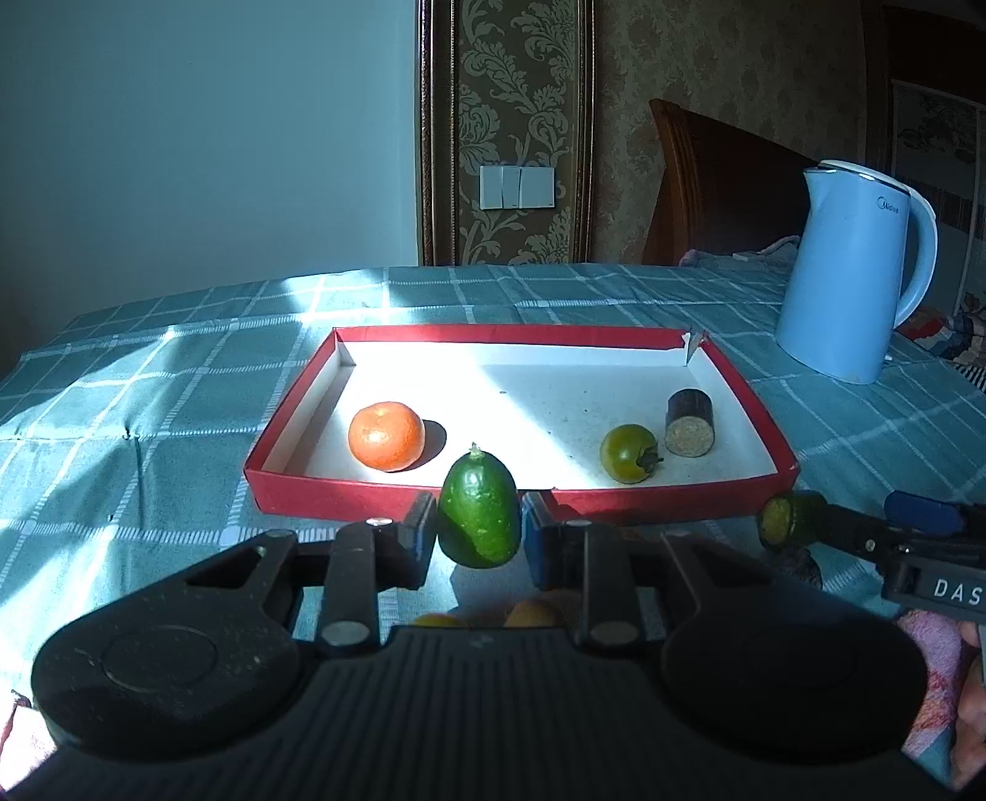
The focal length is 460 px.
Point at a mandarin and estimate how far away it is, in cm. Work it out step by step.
Position in the image: (387, 437)
Endpoints: (347, 436), (425, 436)
Size in the image = 425 - 347 = 78 px
Actual size ≈ 4.5 cm
Depth = focal length · actual size / size in the image = 460 · 4.5 / 78 = 26.5 cm
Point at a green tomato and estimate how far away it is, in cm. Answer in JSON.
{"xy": [629, 453], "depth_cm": 24.4}
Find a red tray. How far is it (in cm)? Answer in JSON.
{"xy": [765, 426], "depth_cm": 26.3}
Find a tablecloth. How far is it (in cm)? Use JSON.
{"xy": [154, 395], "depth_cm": 33.7}
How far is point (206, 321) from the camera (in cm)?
46.4
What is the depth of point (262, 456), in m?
0.235
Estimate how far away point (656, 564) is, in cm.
8.5
